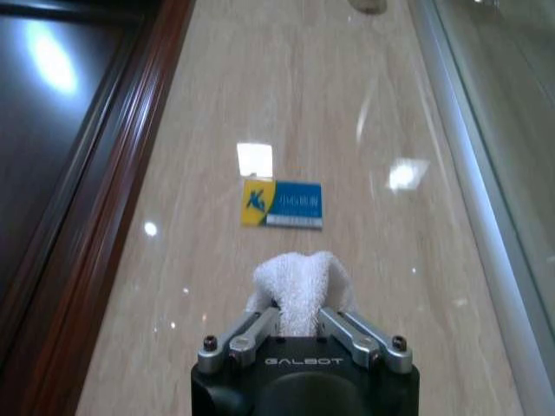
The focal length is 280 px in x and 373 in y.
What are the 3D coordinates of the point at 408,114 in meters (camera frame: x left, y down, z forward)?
(-0.246, -0.143, 0.544)

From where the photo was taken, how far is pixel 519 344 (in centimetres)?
35.8

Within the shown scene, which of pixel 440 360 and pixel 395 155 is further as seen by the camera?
pixel 395 155

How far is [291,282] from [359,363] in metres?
0.07

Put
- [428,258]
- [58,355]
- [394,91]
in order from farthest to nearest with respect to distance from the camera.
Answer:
[394,91] → [428,258] → [58,355]

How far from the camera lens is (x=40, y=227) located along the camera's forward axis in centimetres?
49.7

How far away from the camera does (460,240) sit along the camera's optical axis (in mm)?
438

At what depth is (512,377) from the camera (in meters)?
0.36

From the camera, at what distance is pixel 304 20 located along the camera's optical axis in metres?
0.65

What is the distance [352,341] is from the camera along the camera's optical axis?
148mm

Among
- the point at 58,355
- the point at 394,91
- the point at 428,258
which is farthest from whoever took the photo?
the point at 394,91

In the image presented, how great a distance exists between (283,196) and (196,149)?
16.6cm

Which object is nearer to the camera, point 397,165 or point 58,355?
point 58,355

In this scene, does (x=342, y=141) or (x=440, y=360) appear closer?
(x=440, y=360)

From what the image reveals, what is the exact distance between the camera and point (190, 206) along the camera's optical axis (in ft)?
1.47

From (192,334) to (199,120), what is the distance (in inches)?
11.36

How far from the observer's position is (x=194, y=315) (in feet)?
1.24

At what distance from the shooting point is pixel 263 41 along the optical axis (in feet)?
2.02

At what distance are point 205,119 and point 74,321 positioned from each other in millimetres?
312

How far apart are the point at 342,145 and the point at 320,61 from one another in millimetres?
175

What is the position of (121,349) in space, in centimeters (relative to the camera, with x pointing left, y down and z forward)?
(20.2, 13.0, 35.6)

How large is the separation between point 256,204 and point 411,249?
246mm

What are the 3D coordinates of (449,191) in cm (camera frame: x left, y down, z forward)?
(-28.5, -2.8, 47.4)
